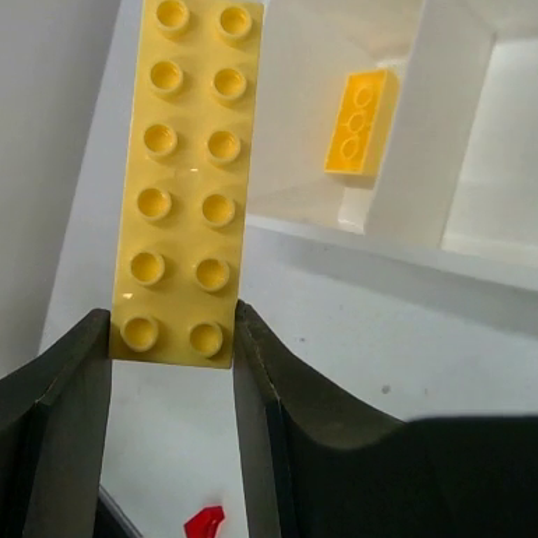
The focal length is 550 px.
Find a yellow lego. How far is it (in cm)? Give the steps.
Pixel: (197, 55)
Opposite edges: (126, 174), (247, 185)
Span in the image = sqrt((247 - 126)^2 + (185 - 174)^2) = 121 px
Actual span: about 2.9 cm
Distance = focal length * actual span / span in the image = 550 * 2.9 / 121 = 13.2 cm
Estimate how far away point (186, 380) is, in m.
0.468
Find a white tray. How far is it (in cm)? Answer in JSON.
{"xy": [499, 11], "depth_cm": 26.8}
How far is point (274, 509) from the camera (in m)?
0.071
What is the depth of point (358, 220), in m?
0.345
